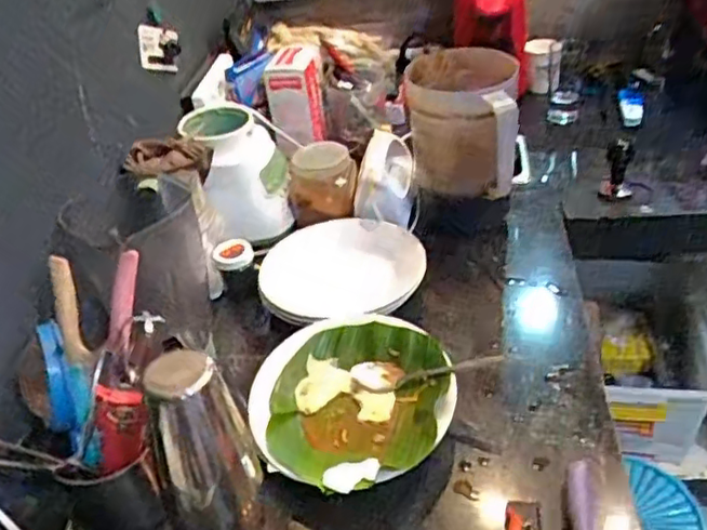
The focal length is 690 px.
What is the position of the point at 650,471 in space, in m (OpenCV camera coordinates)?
(0.595, 0.413, 1.380)

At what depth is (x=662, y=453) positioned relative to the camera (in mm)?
1436

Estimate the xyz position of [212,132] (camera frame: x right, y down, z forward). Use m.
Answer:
(-0.206, -0.194, 1.007)

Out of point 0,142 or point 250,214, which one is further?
point 250,214

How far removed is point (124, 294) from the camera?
0.692 m

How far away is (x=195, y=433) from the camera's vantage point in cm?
56.8

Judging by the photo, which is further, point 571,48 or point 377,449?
point 571,48

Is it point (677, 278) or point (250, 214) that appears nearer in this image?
point (250, 214)

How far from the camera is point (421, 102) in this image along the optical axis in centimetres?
91.8

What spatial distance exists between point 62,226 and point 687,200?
88.8 centimetres

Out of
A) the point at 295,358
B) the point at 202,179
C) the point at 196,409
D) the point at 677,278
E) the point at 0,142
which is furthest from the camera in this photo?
the point at 677,278

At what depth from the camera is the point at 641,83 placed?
142.4cm

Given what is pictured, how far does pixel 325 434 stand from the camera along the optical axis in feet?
2.446

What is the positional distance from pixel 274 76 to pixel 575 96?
0.606 m

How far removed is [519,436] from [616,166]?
0.560m

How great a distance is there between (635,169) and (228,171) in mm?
679

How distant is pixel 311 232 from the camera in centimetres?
103.6

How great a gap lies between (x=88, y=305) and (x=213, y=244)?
29.8 cm

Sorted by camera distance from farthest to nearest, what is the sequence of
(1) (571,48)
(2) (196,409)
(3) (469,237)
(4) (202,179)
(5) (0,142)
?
(1) (571,48) → (3) (469,237) → (4) (202,179) → (5) (0,142) → (2) (196,409)

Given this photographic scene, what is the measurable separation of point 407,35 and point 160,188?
2.731ft

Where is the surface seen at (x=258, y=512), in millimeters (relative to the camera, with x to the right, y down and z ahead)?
(-94, 246, 685)

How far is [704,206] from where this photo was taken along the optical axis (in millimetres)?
1068

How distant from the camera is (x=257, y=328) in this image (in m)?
1.054
